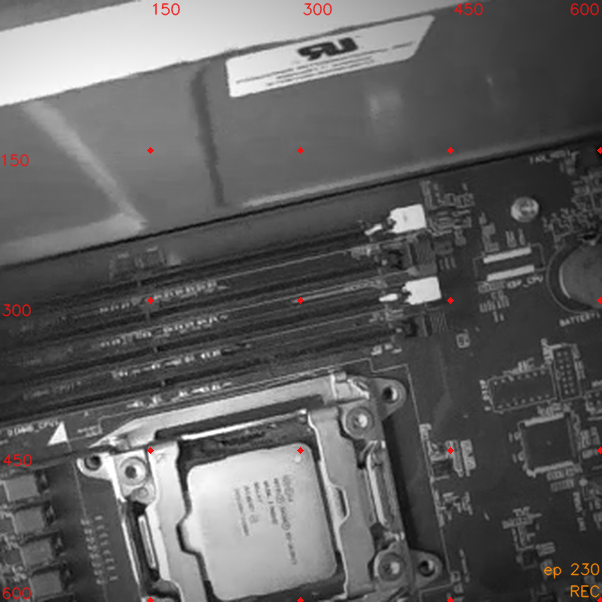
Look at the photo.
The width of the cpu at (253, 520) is 4.4 cm.
